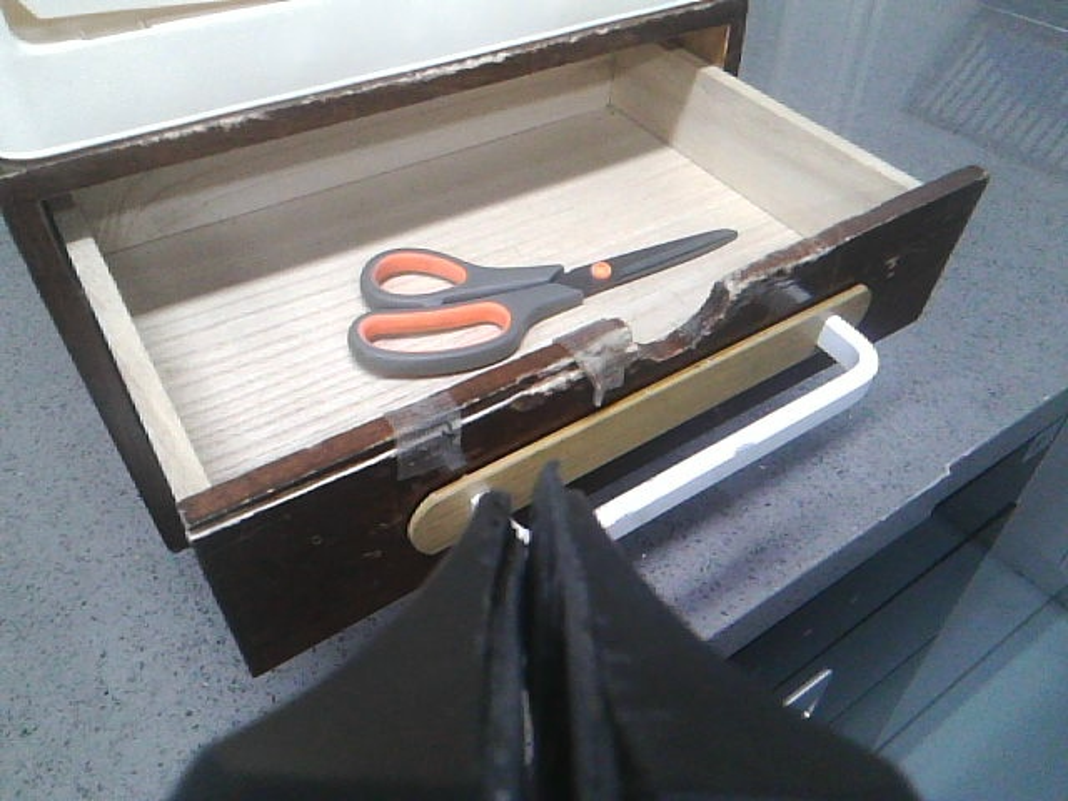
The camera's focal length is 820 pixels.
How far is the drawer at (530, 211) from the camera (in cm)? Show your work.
True size: about 34.1 cm
Opposite edges: (115, 435), (754, 91)
Apparent size = sqrt((754 - 115)^2 + (435 - 91)^2) = 726 px
Distance = focal length * true size / apparent size = 820 * 34.1 / 726 = 38.5 cm
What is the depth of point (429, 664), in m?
0.068
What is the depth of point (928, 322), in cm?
53.8
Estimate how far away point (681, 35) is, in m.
0.398
